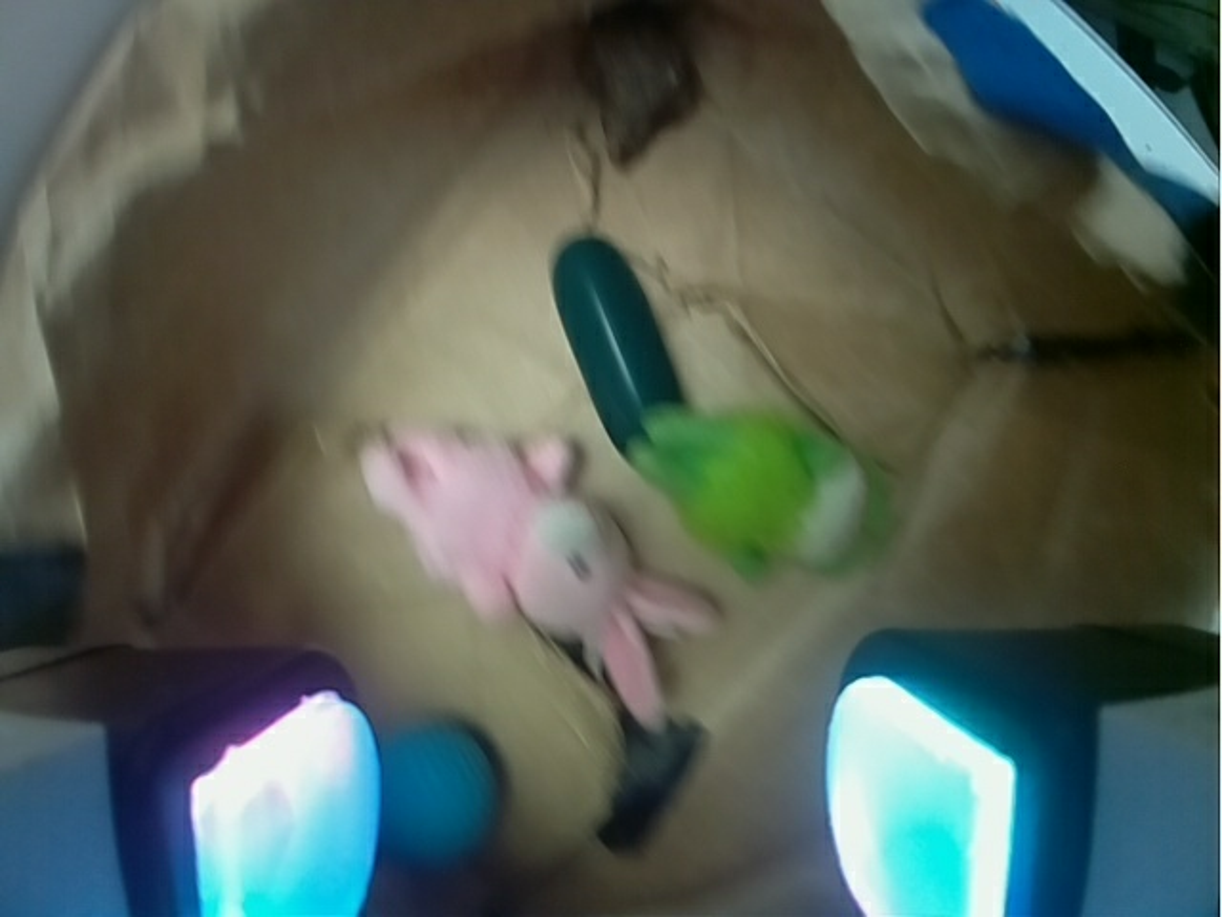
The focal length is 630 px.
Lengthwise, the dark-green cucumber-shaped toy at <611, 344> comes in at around 5.7 cm.
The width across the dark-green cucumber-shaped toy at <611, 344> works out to 2.6 cm.
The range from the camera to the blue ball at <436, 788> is 17.7 cm.
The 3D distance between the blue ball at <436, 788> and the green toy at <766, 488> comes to 12.5 cm.
